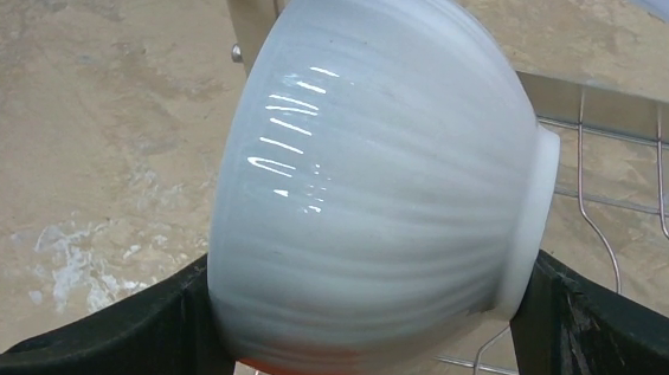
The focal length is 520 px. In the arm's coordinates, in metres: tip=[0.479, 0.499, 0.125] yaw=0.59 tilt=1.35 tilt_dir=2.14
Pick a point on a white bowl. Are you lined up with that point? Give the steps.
White bowl: at (385, 187)
Where the gripper would land if lowered straight down: (377, 247)
Offset right in the image ≈ -0.003 m
Offset up in the image ≈ -0.009 m, after correcting for the viewing angle (in raw pixels, the point is above the landing spot)
Image right, in the arm's axes = (cos(yaw), sin(yaw)) = (cos(0.59), sin(0.59)) = (0.831, 0.556)
Image up, in the arm's axes = (-sin(yaw), cos(yaw)) = (-0.556, 0.831)
Move = offset right · image right + offset up · image up = -0.003 · (0.831, 0.556) + (-0.009) · (-0.556, 0.831) = (0.003, -0.009) m
Goal = tip + move = (0.479, 0.499) + (0.003, -0.009) = (0.482, 0.490) m
Distance to move = √(0.003² + (-0.009)²) = 0.009 m
Lined up (within 0.02 m)? 0.009 < 0.02, so yes
